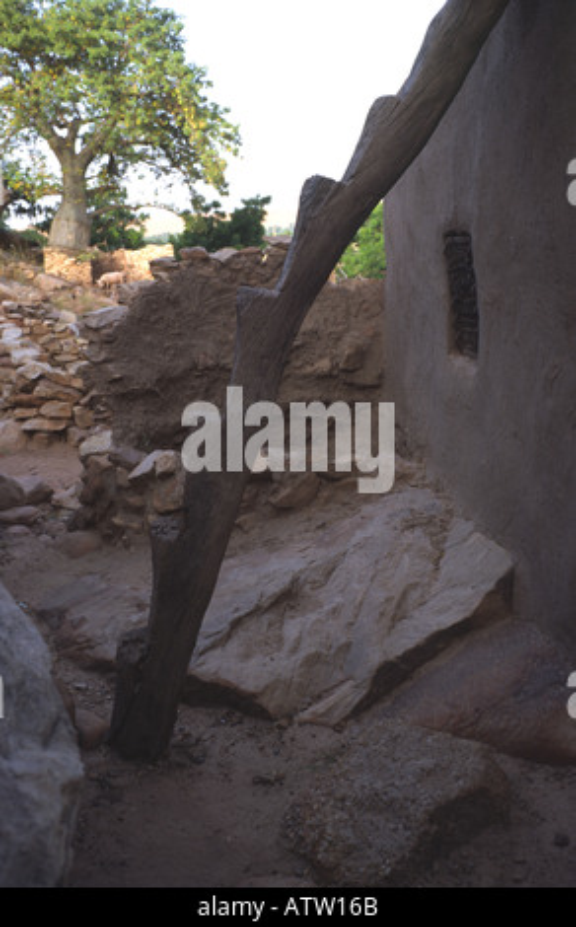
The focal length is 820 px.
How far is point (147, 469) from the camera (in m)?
5.34
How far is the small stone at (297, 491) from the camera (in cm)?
518.8
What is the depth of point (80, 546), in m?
5.53
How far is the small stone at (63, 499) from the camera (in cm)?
660.4
